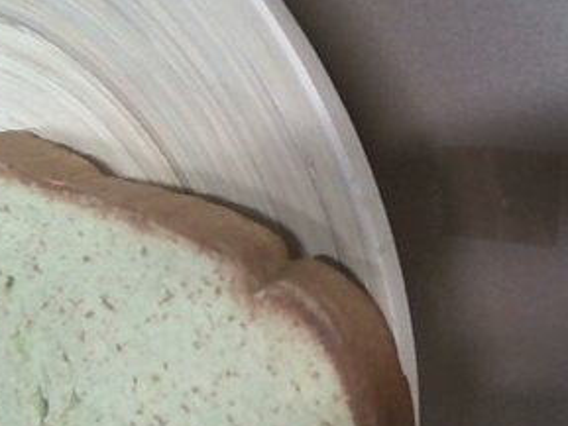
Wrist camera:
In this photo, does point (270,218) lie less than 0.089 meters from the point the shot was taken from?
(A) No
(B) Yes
A

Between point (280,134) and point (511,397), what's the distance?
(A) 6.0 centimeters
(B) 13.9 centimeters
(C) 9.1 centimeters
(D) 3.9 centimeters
C

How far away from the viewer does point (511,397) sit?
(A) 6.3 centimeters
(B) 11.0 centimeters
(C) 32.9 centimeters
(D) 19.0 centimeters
D

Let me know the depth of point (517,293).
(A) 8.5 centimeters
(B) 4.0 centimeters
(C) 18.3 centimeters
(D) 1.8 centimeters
C

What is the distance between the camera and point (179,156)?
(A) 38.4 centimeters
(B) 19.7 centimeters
B

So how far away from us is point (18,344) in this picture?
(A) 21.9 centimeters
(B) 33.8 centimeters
A

